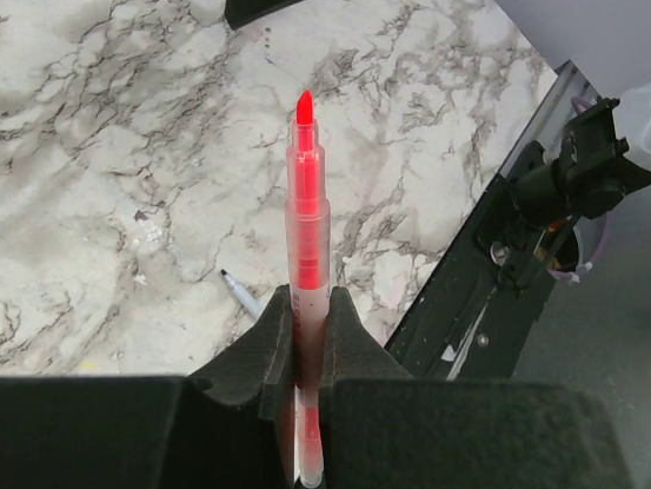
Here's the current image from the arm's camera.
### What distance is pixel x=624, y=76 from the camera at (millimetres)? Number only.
656

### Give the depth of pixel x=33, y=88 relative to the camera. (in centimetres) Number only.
32.3

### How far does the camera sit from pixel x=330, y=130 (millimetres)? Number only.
436

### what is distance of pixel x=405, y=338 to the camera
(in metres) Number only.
0.404

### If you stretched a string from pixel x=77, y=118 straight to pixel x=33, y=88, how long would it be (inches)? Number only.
1.3

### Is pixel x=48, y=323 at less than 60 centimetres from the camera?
yes

